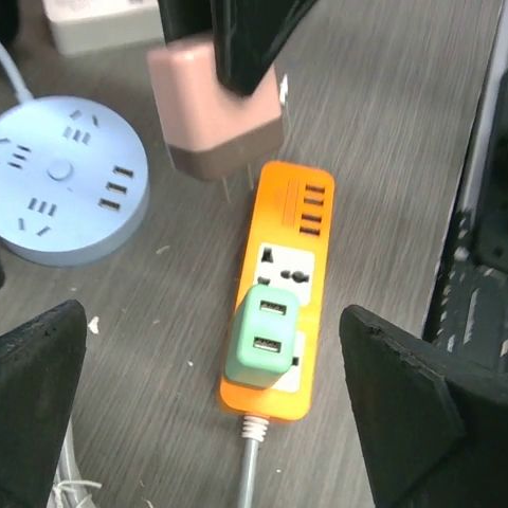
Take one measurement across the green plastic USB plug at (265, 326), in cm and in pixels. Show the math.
Physical span ≈ 4.9 cm
Opposite edges: (254, 387), (273, 288)
Span in the image = sqrt((273 - 254)^2 + (387 - 288)^2) = 101 px
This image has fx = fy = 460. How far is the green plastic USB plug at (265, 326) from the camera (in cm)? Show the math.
Depth = focal length * physical span / span in the image = 460 * 4.9 / 101 = 22.3 cm
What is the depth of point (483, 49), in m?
0.403
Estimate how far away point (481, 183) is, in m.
0.342
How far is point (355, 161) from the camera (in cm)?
34.3
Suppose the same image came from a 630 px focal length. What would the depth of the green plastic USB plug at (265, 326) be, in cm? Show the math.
Depth = focal length * physical span / span in the image = 630 * 4.9 / 101 = 30.6 cm
